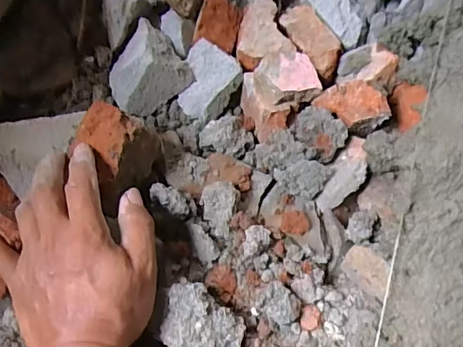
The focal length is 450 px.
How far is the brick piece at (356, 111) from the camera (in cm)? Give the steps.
Endpoints: (327, 88), (380, 126)
True span ≈ 5.7 cm
Span in the image = √((380 - 327)² + (126 - 88)²) = 65 px
Distance = focal length × true span / span in the image = 450 × 5.7 / 65 = 39.5 cm
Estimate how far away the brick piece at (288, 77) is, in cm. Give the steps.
Endpoints: (253, 80), (320, 81)
True span ≈ 5.7 cm
Span in the image = √((320 - 253)² + (81 - 80)²) = 67 px
Distance = focal length × true span / span in the image = 450 × 5.7 / 67 = 38.3 cm
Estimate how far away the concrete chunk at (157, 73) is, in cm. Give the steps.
Endpoints: (139, 19), (189, 85)
True span ≈ 7.5 cm
Span in the image = √((189 - 139)² + (85 - 19)²) = 83 px
Distance = focal length × true span / span in the image = 450 × 7.5 / 83 = 40.7 cm
